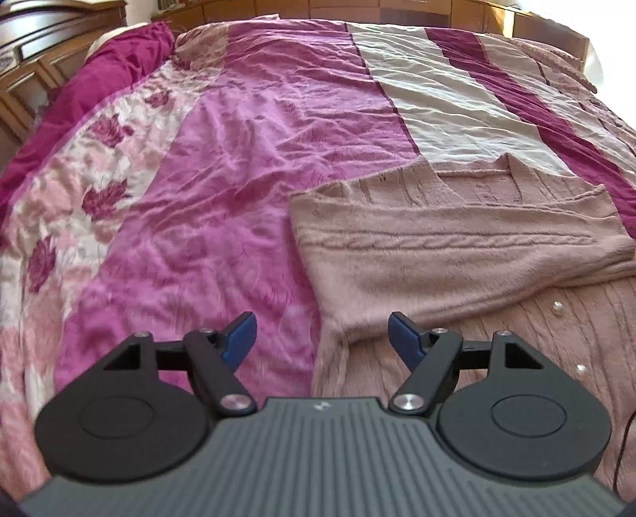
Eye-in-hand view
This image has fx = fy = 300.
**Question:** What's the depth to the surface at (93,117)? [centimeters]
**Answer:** 47.8 cm

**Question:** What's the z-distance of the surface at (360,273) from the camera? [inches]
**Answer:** 9.9 in

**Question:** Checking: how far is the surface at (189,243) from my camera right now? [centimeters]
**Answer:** 30.3 cm

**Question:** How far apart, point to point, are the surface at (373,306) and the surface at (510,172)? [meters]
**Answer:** 0.307 m

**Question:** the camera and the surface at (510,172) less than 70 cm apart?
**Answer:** yes

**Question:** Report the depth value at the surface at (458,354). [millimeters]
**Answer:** 85 mm

